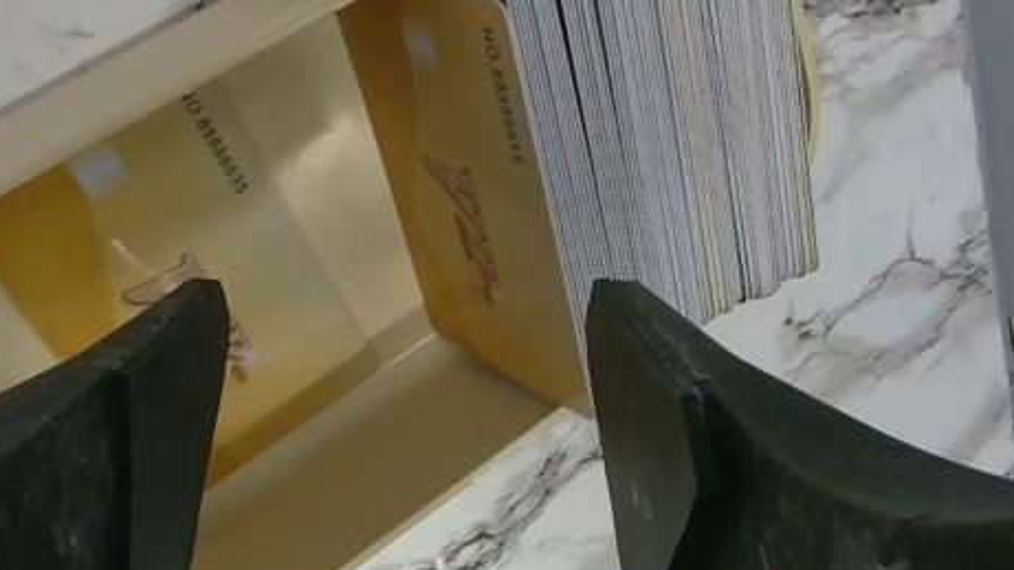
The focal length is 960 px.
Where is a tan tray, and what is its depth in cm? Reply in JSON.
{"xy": [403, 419], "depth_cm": 21.2}
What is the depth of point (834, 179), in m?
0.28
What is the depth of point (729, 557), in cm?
8.2
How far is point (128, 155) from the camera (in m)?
0.18
